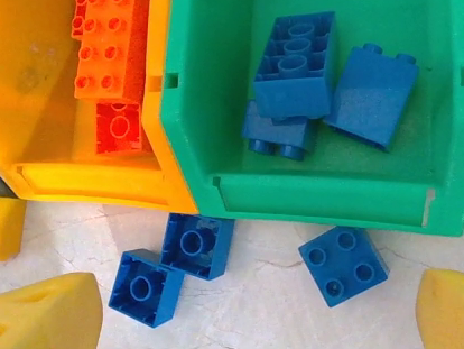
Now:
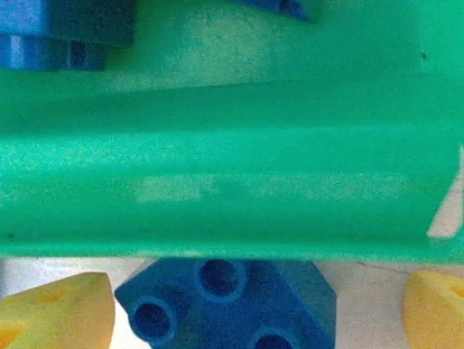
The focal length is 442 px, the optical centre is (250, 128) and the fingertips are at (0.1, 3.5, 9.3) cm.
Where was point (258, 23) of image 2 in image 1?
[366, 151]
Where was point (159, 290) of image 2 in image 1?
[320, 245]
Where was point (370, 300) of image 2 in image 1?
[405, 273]
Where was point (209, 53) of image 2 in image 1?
[345, 160]
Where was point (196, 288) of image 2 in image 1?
[336, 244]
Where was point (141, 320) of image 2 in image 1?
[312, 256]
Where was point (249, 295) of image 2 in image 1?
[356, 249]
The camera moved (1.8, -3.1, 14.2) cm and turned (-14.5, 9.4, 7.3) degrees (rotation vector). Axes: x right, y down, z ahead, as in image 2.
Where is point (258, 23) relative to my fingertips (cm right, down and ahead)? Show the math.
Match in image 1: (366, 151)
Lens distortion: small
Without the rotation = (366, 151) rotated by (14.5, -9.4, -7.3) degrees = (287, 29)
Shift in x = 287 - 258 = 29 px
Pixels from centre = 287 - 250 = 37 px
Depth = (focal length * move right - pixels from centre * move ahead) / shift = (442 * 1.8 - 37 * 14.2) / 29 = (795.6 - 525.4) / 29 = 270.2 / 29 = 9.3 cm
Right of the camera = (x - centre x) * depth / focal length = (258 - 250) * 9.3 / 442 = 0.2 cm
Down from the camera = (y - centre y) * depth / focal length = (23 - 128) * 9.3 / 442 = -2.2 cm
Offset = (right, down, depth) - fingertips = (0.2, -2.2, 9.3) - (0.1, 3.5, 9.3) = (0.1, -5.7, 0.0) cm
Would closing now pinch that exact spot? no
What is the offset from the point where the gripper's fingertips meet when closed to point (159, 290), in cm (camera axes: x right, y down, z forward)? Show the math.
Match in image 1: (320, 245)
Lens distortion: small
Without the rotation = (320, 245) rotated by (14.5, -9.4, -7.3) degrees = (252, 125)
Shift in y = 125 - 290 = -165 px
Pixels from centre = 125 - 128 = -3 px
Depth = (focal length * move down - pixels from centre * move ahead) / shift = (442 * (-3.1) - (-3) * 14.2) / (-165) = (-1370.2 - (-42.6)) / (-165) = -1327.6 / (-165) = 8.0 cm
Right of the camera = (x - centre x) * depth / focal length = (159 - 250) * 8.0 / 442 = -1.6 cm
Down from the camera = (y - centre y) * depth / focal length = (290 - 128) * 8.0 / 442 = 2.9 cm
Offset = (right, down, depth) - fingertips = (-1.6, 2.9, 8.0) - (0.1, 3.5, 9.3) = (-1.7, -0.6, -1.3) cm
Would closing now pinch that exact spot? maybe
